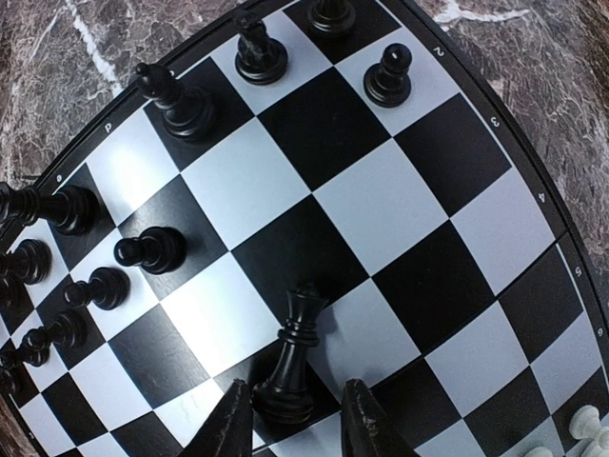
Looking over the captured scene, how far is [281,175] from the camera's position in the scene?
101 mm

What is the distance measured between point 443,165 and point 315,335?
0.218 ft

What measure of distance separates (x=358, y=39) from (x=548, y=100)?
0.300 ft

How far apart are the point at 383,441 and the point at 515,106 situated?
0.432 ft

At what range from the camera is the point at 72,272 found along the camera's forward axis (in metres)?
0.108

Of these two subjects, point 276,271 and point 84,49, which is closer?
point 276,271

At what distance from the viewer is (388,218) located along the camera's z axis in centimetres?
9.7

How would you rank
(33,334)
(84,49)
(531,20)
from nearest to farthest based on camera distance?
(33,334) → (531,20) → (84,49)

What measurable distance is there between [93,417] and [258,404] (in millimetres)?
83

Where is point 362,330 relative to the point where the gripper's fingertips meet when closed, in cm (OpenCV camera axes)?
(2.0, -2.0, 0.4)

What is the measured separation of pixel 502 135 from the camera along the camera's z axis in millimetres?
94

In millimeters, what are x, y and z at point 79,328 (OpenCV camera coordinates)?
(-85, 39, 104)

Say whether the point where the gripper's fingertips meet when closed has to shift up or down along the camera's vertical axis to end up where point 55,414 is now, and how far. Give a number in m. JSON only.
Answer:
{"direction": "down", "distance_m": 0.037}

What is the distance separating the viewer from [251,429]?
0.096 metres

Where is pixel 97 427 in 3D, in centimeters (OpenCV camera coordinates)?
(-8.7, 8.6, 10.6)

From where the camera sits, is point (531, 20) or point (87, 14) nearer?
point (531, 20)

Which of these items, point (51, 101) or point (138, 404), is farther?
point (51, 101)

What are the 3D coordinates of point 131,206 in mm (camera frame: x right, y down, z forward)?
(-58, -8, 105)

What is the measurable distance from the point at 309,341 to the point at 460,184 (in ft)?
0.222

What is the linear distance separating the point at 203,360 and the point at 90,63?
0.150m

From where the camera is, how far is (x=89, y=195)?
0.347ft

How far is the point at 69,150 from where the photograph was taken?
10.8 cm

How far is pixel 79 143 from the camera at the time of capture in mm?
108

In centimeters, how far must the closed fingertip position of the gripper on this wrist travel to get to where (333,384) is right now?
1.3

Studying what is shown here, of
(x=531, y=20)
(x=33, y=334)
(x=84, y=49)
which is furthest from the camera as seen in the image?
(x=84, y=49)

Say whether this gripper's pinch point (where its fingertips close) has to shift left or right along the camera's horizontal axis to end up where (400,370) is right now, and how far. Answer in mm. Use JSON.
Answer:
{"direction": "right", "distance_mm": 34}

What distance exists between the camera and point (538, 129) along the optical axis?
0.108 m
